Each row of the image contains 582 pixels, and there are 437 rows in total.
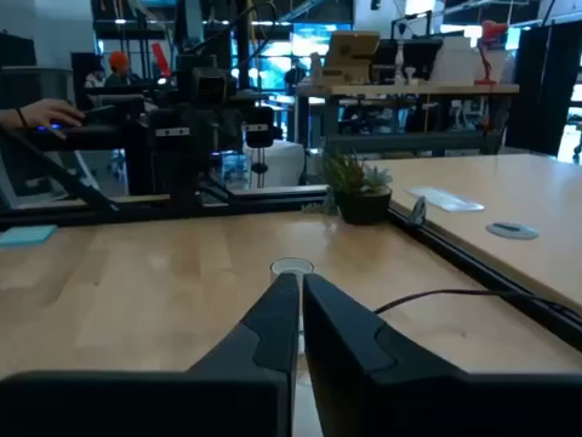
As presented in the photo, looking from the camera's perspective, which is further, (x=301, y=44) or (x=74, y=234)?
(x=301, y=44)

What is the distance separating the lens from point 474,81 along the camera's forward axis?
239.8cm

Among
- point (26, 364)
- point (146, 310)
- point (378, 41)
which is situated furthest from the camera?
point (378, 41)

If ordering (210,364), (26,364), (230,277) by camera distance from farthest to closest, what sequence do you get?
(230,277), (26,364), (210,364)

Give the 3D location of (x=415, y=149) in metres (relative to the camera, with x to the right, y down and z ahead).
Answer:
(0.754, -0.420, 2.474)

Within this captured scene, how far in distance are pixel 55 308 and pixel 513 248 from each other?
63.2 cm

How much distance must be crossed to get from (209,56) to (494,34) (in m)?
2.426

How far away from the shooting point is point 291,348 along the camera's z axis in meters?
0.066

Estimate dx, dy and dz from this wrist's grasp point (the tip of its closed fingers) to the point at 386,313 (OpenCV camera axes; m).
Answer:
(0.100, 0.084, 0.325)

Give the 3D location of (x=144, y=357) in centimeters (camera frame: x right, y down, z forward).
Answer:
(-13.7, 13.0, 35.6)

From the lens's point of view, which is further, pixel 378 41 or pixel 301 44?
pixel 301 44

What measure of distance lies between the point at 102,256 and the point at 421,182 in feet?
2.486

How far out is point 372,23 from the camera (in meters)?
5.156

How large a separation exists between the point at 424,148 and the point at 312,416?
7.883 ft

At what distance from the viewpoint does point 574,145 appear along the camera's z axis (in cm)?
474.6

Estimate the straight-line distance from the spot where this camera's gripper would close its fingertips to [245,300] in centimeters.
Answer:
35.9

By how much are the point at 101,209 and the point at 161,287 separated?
301 mm

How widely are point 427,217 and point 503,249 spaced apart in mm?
158

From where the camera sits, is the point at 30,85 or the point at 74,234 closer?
the point at 74,234

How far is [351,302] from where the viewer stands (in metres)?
0.087

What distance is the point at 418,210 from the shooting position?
2.235ft

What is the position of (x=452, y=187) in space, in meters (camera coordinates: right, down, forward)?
(0.381, -0.073, 0.963)

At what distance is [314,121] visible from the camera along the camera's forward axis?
2.699 metres

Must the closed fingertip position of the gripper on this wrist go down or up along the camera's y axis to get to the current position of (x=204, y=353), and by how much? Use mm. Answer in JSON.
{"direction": "down", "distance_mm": 108}

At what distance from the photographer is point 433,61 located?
241.9 cm

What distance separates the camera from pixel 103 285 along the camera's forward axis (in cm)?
47.9

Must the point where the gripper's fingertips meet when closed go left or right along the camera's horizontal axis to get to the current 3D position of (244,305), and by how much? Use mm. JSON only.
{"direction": "left", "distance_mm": 56}
